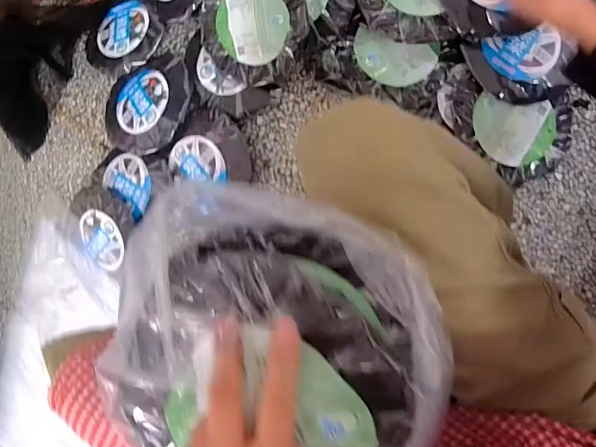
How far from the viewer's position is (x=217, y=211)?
286 mm

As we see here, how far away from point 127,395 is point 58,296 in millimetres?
751

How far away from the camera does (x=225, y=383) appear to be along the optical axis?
9.49 inches

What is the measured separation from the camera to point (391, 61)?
0.705 meters

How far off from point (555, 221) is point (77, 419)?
0.726 m

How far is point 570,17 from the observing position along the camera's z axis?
0.301 meters

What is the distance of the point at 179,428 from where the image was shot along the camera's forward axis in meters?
0.280

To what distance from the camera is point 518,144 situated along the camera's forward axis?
669 mm

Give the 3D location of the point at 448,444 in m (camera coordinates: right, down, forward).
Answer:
(0.130, 0.201, 0.383)

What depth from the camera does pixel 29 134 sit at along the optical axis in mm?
973

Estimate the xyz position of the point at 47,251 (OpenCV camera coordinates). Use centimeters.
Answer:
(-54.8, 6.9, 94.3)

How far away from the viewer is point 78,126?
0.933 meters

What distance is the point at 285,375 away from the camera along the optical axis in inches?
9.28

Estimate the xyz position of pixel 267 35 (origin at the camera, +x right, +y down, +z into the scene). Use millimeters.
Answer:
(-51, -288, 697)
